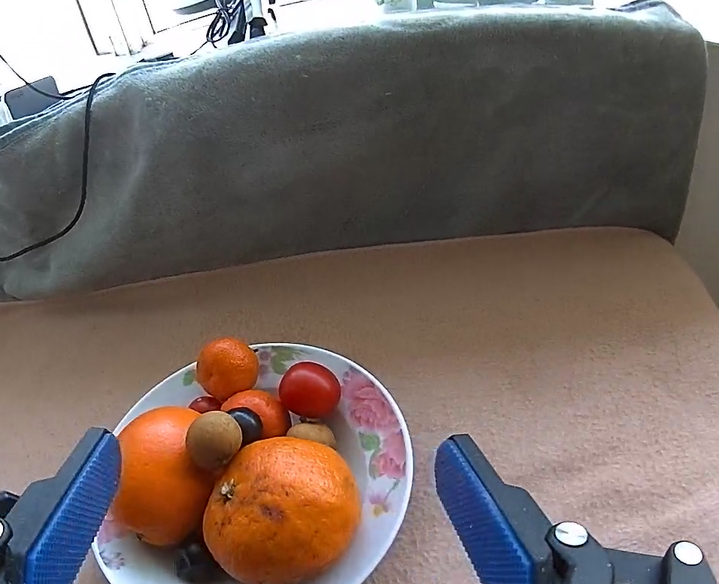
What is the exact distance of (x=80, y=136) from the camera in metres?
0.316

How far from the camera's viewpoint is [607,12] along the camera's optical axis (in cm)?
26.4

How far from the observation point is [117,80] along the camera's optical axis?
307 mm

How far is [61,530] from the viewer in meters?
0.066

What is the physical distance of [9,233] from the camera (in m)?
0.363

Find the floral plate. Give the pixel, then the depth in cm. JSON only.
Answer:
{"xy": [385, 432], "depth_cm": 23.4}

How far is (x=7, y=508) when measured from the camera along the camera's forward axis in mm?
106

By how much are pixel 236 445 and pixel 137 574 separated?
0.297ft

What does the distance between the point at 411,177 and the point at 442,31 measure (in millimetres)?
113

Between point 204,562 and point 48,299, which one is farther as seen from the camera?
point 48,299

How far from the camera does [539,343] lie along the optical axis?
29.3cm

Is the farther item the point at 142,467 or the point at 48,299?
the point at 48,299

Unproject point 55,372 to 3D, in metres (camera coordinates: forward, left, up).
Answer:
(0.342, 0.266, -0.071)

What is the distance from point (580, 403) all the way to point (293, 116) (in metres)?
0.264

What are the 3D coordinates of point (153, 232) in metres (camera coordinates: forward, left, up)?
(0.347, 0.164, 0.050)

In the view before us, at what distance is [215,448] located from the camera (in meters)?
0.190

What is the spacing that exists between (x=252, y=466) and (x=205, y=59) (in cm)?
27.7

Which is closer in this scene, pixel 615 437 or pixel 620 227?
pixel 615 437
